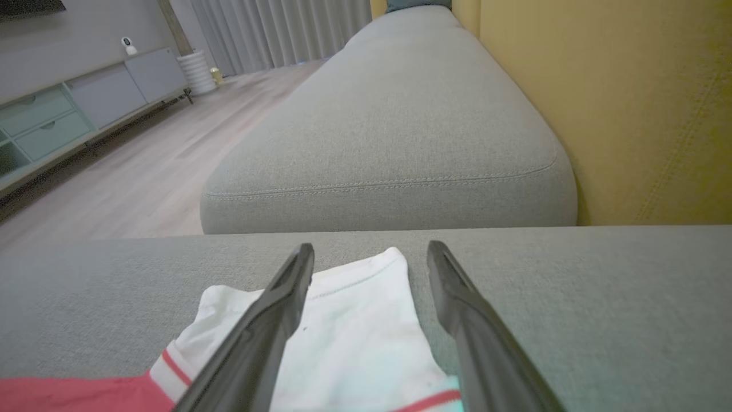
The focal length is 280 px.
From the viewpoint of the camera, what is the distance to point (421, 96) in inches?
18.75

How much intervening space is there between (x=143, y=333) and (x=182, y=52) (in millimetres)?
3521

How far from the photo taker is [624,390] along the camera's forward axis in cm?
11.2

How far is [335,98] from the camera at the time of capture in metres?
0.539

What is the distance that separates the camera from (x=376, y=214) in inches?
14.29

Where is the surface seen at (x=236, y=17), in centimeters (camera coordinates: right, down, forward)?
(-142.8, -232.2, 301.4)

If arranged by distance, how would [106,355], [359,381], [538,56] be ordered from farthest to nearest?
1. [538,56]
2. [106,355]
3. [359,381]

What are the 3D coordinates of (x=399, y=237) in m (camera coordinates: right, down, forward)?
(0.027, 0.007, 0.232)

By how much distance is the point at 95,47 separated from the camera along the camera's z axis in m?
2.082

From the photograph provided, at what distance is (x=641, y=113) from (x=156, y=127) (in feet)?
9.300

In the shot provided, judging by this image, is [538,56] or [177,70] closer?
[538,56]

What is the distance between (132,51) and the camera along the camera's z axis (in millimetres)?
2299

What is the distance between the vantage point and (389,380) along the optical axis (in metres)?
0.127

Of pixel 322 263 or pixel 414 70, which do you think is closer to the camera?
pixel 322 263

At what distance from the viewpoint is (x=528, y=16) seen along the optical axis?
53.6cm

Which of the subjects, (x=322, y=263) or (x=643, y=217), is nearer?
(x=322, y=263)

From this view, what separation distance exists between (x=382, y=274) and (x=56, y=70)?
9.736 ft

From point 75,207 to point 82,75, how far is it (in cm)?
103.8

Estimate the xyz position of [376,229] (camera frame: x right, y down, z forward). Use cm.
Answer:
(1.3, 0.0, 36.6)

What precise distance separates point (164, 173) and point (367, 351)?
1682 millimetres

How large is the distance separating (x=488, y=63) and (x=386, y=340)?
715 millimetres

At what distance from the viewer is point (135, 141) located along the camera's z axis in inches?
79.97

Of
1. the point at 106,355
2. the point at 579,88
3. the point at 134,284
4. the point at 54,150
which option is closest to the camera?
the point at 106,355
